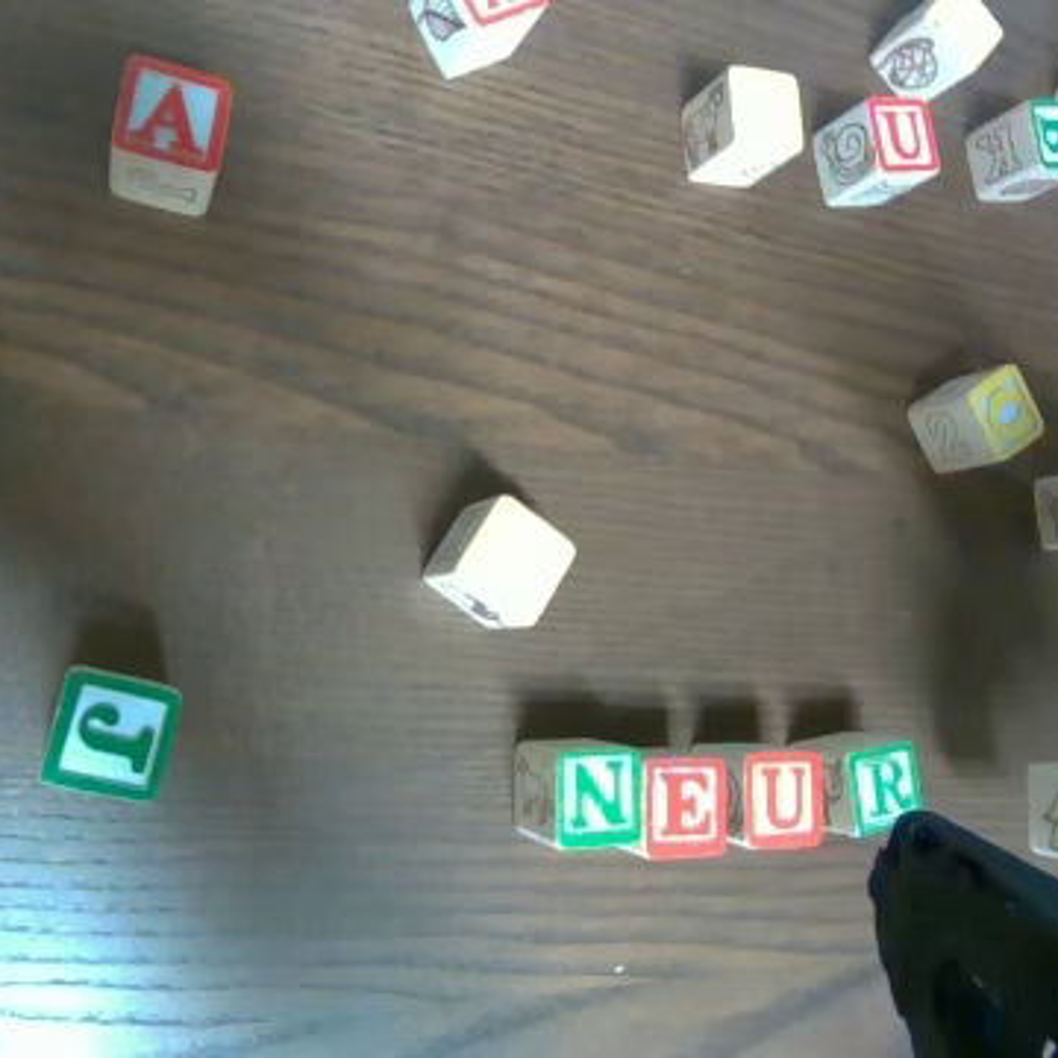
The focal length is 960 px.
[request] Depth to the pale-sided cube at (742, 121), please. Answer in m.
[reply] The camera is 0.334 m from the pale-sided cube at (742, 121).
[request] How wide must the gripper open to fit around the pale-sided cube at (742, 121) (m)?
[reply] roughly 0.042 m
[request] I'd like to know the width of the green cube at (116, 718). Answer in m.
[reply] About 0.029 m.
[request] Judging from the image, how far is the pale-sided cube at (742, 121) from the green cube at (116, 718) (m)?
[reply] Roughly 0.287 m in a straight line.
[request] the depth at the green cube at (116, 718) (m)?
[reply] Looks like 0.248 m.
